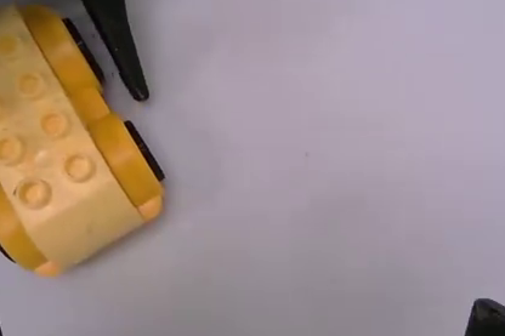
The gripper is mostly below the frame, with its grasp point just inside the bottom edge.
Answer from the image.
In this image, the yellow block assembly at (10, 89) sits on the gripper's left.
In the end effector frame, the vertical misalignment between the approach axis and the yellow block assembly is 2.5cm up.
The gripper's remaining advance to be level with the yellow block assembly is 7.7cm.
